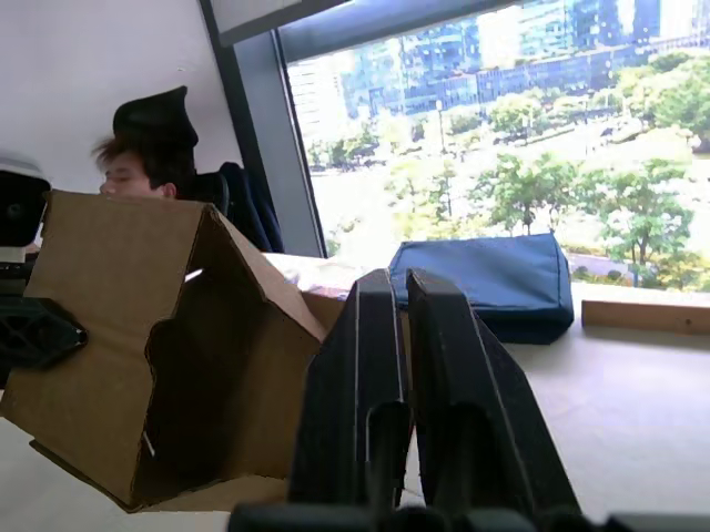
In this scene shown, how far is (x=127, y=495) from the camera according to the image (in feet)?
0.474

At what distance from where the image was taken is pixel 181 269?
0.151 metres

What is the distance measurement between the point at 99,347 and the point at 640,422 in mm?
358

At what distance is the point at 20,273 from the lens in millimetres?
225

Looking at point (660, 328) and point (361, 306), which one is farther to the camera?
point (660, 328)

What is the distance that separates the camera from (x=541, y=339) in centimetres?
44.3

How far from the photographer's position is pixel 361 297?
0.079 metres

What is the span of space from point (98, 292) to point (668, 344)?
44.8 cm

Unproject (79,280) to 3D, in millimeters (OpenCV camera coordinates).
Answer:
(-111, 6, 174)

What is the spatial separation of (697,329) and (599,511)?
0.224 meters

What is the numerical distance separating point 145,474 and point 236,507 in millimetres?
135

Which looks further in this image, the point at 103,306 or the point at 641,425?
the point at 641,425

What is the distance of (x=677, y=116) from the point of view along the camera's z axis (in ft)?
3.044

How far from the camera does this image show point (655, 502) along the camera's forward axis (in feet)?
0.867

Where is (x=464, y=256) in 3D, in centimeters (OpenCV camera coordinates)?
(14.4, -1.3, 56.8)

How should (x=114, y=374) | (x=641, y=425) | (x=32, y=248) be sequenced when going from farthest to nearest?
(x=641, y=425), (x=32, y=248), (x=114, y=374)

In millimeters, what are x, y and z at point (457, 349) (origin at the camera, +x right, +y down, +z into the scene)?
(16, 13, 67)

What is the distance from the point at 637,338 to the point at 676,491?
0.172 metres

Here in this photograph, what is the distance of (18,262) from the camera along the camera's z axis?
0.223 metres

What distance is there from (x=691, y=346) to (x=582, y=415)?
13.1 cm

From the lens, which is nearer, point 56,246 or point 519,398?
point 519,398

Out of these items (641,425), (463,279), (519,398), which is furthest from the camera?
(463,279)

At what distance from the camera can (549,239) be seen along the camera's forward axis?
570mm
